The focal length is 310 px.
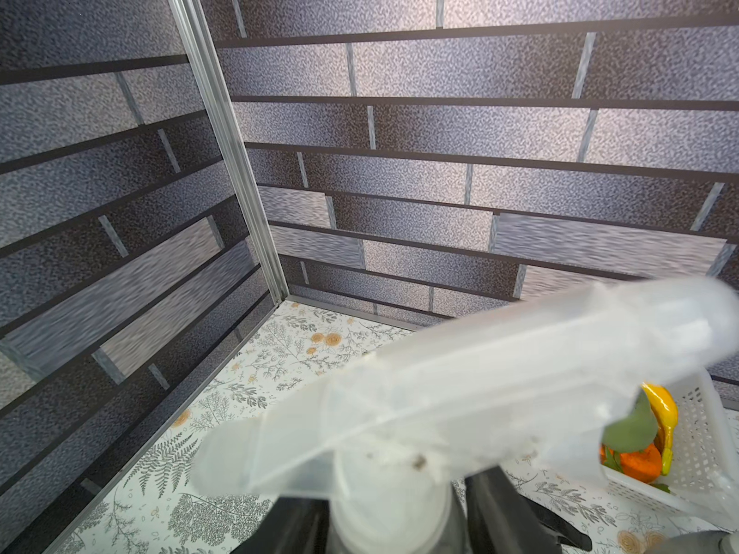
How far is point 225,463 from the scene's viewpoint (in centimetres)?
7.5

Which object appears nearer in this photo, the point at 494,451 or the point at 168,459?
the point at 494,451

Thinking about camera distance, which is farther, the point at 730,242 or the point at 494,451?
the point at 730,242

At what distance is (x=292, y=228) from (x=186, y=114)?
29.4cm

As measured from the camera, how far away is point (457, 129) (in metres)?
0.519

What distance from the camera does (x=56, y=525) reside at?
1.771 ft

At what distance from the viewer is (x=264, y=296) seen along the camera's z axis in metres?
0.911

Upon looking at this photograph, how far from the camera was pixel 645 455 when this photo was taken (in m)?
0.427

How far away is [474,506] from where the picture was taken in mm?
75

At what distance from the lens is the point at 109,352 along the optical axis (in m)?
0.567

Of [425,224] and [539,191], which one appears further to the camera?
[425,224]

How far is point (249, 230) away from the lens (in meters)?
0.813

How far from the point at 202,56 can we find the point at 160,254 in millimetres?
353

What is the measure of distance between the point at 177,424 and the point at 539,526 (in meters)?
0.733

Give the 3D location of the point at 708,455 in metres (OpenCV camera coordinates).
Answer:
(0.481, 0.237, 0.396)

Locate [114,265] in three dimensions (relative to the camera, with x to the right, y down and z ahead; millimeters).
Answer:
(-421, -17, 554)

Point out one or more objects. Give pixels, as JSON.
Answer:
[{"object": "clear-whitish trigger nozzle", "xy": [475, 374]}]

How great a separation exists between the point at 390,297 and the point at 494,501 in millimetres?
723
